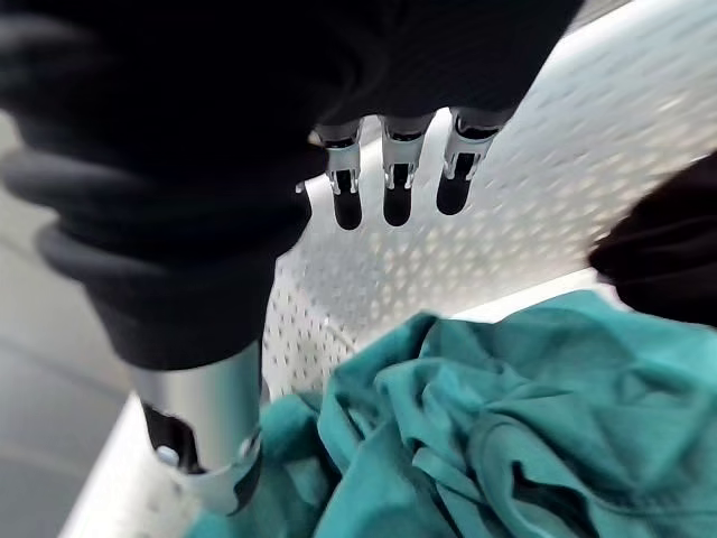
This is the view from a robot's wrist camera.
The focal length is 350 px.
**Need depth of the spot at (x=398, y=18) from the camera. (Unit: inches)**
2.1 inches

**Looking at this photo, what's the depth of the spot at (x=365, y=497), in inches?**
5.0 inches

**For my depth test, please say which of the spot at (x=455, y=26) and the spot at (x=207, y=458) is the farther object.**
the spot at (x=207, y=458)

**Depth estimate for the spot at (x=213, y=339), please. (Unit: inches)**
2.7 inches

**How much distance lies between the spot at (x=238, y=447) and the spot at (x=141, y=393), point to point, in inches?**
1.0 inches

